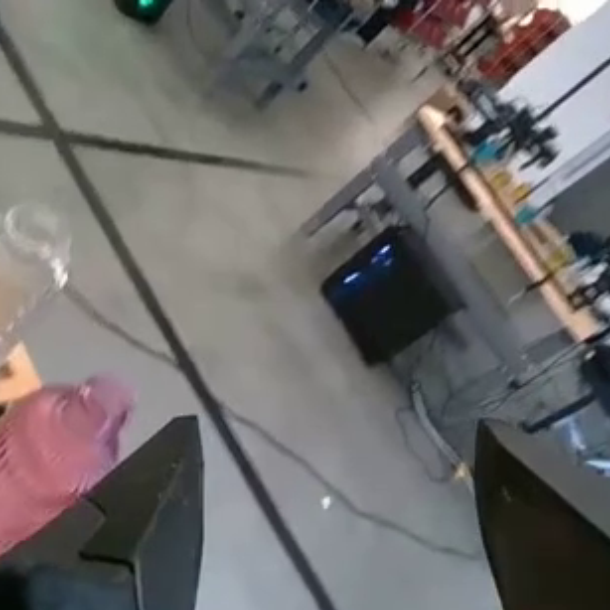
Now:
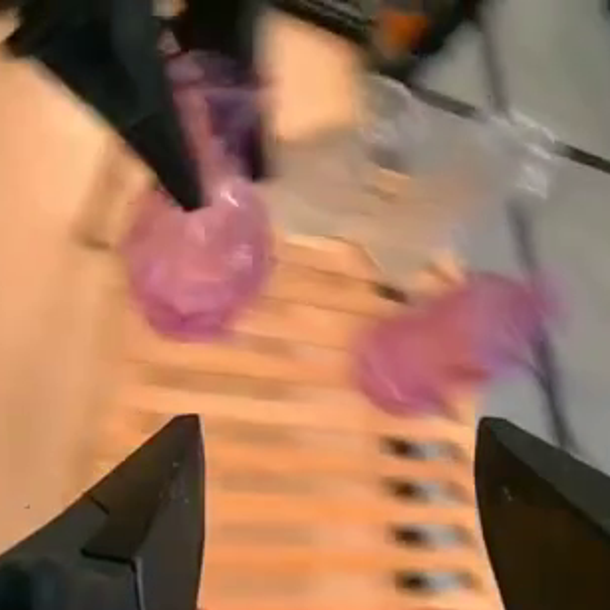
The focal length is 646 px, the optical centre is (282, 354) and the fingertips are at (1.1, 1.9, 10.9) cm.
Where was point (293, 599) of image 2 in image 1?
out of view
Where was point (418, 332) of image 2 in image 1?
[6, 457]
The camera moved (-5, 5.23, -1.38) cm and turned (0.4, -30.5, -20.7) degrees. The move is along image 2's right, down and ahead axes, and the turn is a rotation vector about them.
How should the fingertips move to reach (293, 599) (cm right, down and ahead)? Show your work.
Match in image 1: out of view, so can't triangulate
Depth ≈ 34.3 cm
Right of the camera = (x − centre x) × depth ÷ focal length = (293 − 282) × 34.3 ÷ 646 = 0.6 cm
Down from the camera = (y − centre y) × depth ÷ focal length = (599 − 354) × 34.3 ÷ 646 = 13.0 cm
From the fingertips = (right, down, depth) − fingertips = (0.6, 13.0, 34.3) − (1.1, 1.9, 10.9) = (-0.5, 11.1, 23.4) cm
Would the fingertips close on that exact spot? no
